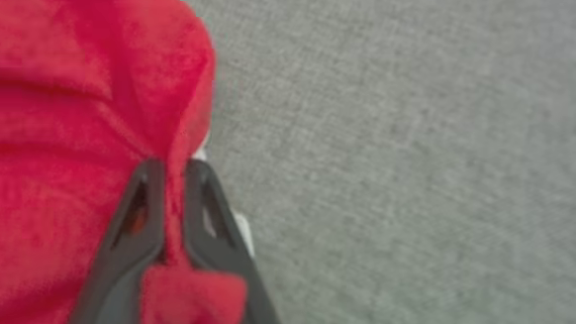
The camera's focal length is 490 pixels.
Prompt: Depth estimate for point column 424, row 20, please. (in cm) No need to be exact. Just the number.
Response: 13

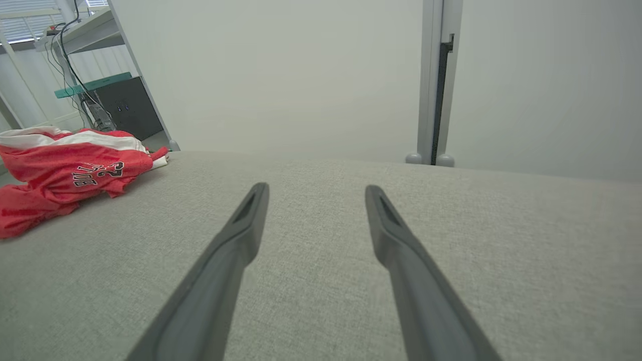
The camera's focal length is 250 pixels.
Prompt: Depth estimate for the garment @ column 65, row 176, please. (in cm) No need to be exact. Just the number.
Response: 34

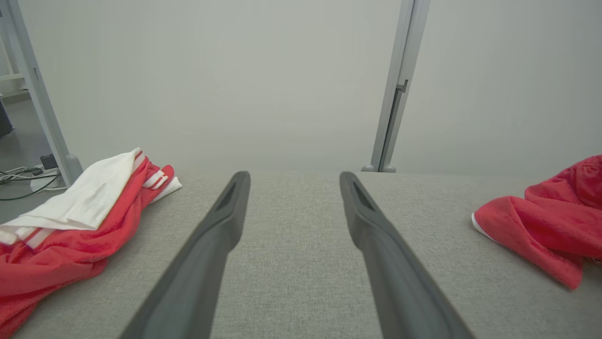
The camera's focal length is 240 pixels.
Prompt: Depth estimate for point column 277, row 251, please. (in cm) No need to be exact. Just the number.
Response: 26

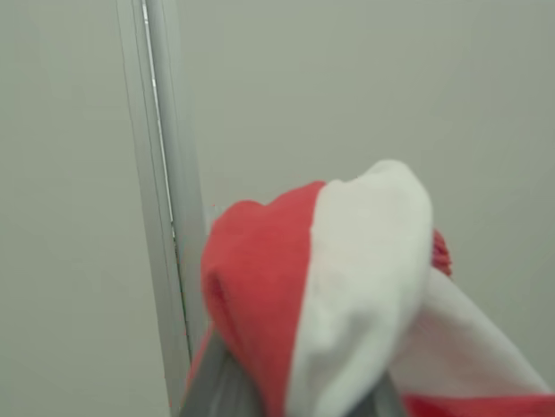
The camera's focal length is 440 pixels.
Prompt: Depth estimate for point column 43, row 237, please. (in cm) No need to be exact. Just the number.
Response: 46

